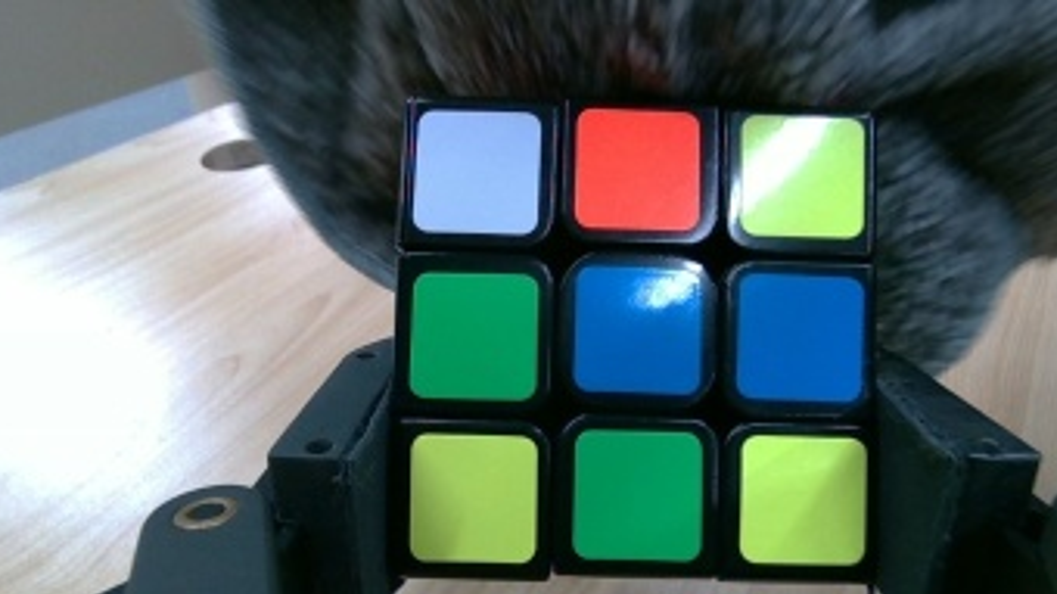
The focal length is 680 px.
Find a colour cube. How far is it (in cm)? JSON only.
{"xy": [632, 384], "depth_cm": 8.7}
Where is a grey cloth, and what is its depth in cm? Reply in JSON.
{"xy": [990, 169], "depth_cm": 11.0}
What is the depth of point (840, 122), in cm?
8.8
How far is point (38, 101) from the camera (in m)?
1.33
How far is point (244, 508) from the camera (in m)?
0.07
